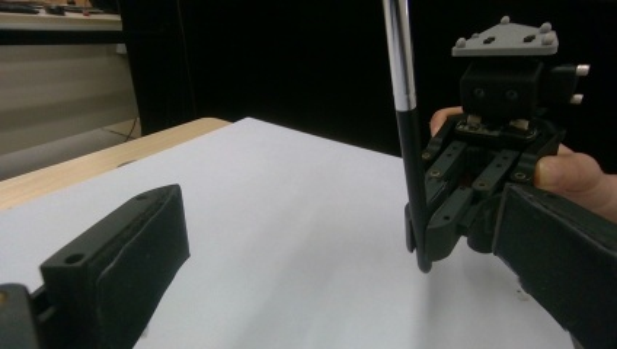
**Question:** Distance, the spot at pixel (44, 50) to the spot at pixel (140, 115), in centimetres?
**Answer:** around 47 centimetres

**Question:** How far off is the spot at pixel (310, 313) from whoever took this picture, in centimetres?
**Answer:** around 24 centimetres

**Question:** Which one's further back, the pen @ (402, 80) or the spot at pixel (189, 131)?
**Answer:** the spot at pixel (189, 131)

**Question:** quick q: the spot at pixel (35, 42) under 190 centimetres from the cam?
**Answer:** yes

